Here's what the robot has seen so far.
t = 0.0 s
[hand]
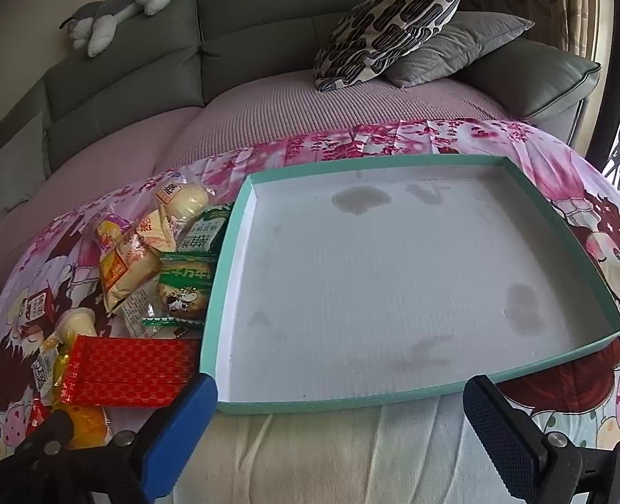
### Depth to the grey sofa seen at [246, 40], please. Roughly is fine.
about 30 inches

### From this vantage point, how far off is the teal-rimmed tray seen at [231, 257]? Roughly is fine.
about 9 inches

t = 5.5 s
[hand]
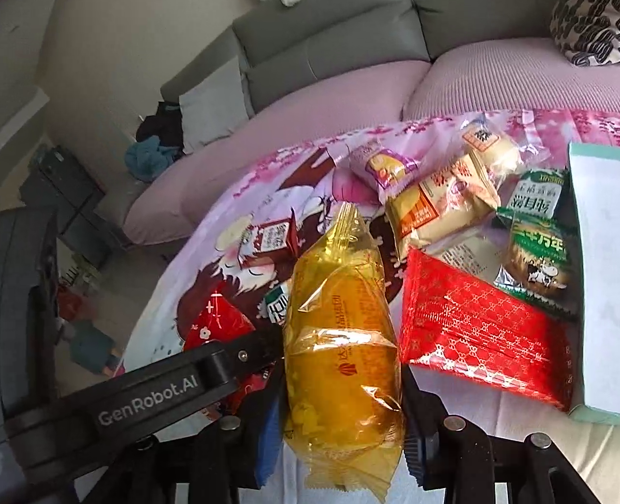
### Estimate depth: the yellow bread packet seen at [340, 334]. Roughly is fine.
about 4 inches

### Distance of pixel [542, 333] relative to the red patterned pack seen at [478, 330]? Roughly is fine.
about 2 inches

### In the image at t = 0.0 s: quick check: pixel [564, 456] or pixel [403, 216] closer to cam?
pixel [564, 456]

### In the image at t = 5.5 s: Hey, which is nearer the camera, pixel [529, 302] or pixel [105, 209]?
pixel [529, 302]

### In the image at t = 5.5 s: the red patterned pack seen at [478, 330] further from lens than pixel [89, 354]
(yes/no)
no

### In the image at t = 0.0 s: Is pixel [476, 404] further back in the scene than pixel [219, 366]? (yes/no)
no

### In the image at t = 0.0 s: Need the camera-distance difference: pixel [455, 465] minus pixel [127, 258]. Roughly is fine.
about -5 inches

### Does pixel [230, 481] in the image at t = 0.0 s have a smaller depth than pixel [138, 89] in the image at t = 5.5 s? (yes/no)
yes

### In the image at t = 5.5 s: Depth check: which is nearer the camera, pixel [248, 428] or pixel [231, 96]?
pixel [248, 428]

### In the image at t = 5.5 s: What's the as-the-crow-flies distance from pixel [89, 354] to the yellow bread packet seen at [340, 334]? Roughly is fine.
about 67 inches

